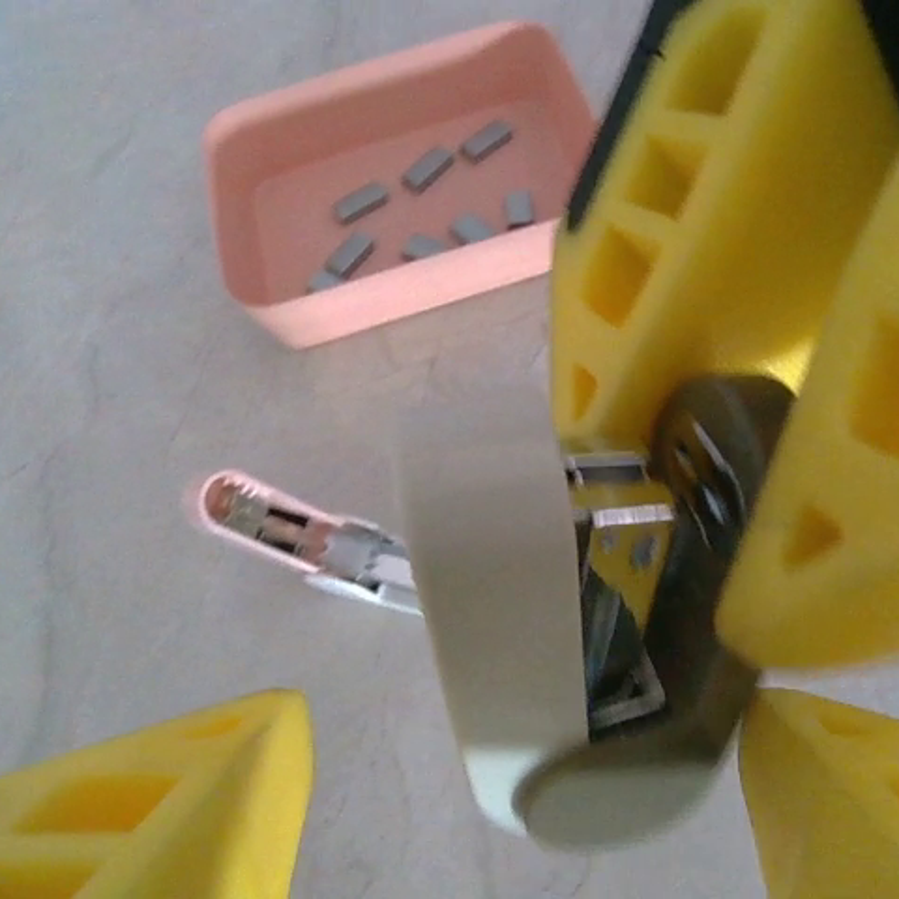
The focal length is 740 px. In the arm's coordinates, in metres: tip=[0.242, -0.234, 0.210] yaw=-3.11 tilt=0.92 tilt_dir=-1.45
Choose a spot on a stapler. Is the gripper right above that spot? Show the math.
Stapler: pixel (493, 602)
Going straight down, the gripper lands at: (525, 730)
Gap right in the image ≈ 0.000 m
Gap up in the image ≈ 0.009 m
Image right, in the arm's axes = (cos(yaw), sin(yaw)) = (cos(-3.11), sin(-3.11)) = (-1.000, -0.032)
Image up, in the arm's axes = (-sin(yaw), cos(yaw)) = (0.032, -1.000)
Move = gap right · image right + gap up · image up = 0.000 · (-1.000, -0.032) + 0.009 · (0.032, -1.000) = (0.000, -0.009) m
New position = tip + move = (0.242, -0.234) + (0.000, -0.009) = (0.242, -0.243) m
Distance to move = √(0.000² + (-0.009)²) = 0.009 m
Lined up (within 0.02 m)? 0.009 < 0.02, so yes
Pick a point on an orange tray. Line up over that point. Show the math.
Orange tray: pixel (399, 309)
Going straight down, the gripper lands at: (525, 730)
Gap right in the image ≈ -0.076 m
Gap up in the image ≈ 0.202 m
Image right, in the arm's axes = (cos(yaw), sin(yaw)) = (cos(-3.11), sin(-3.11)) = (-1.000, -0.032)
Image up, in the arm's axes = (-sin(yaw), cos(yaw)) = (0.032, -1.000)
Move = gap right · image right + gap up · image up = -0.076 · (-1.000, -0.032) + 0.202 · (0.032, -1.000) = (0.082, -0.200) m
New position = tip + move = (0.242, -0.234) + (0.082, -0.200) = (0.324, -0.434) m
Distance to move = √(0.082² + (-0.200)²) = 0.216 m
Lined up before the move (within 0.02 m)? 0.216 ≥ 0.02, so no
